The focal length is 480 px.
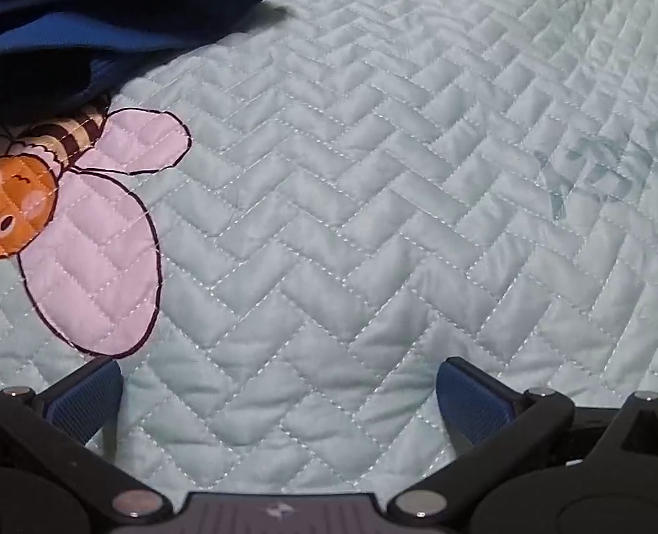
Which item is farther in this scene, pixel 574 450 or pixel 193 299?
pixel 193 299

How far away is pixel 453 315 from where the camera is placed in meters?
0.161

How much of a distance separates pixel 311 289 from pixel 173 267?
5.2 centimetres

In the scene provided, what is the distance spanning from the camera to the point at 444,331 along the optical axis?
15.9 centimetres

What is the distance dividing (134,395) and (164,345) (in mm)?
20

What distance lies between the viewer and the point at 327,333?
0.517 ft

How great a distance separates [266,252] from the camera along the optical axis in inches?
6.81

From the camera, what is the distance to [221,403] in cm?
14.6

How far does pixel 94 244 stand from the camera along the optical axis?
0.577 feet

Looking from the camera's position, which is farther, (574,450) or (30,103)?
(30,103)

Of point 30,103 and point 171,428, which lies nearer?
point 171,428

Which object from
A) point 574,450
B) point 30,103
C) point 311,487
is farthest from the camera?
point 30,103

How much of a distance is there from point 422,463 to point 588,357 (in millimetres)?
71

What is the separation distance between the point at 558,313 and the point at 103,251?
0.174 meters

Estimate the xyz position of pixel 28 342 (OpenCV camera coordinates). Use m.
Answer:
(-0.112, 0.030, 0.154)

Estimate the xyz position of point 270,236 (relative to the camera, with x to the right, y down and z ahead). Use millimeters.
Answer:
(-21, -11, 177)

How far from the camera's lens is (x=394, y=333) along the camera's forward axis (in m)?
0.158

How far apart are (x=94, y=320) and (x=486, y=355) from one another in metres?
0.138

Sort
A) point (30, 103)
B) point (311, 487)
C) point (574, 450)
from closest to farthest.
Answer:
point (574, 450) → point (311, 487) → point (30, 103)

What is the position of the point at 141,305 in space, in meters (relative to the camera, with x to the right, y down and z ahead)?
(-0.066, 0.014, 0.162)

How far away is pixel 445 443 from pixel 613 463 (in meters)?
0.084

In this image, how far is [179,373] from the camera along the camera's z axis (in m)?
0.150

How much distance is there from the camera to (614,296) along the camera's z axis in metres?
0.164
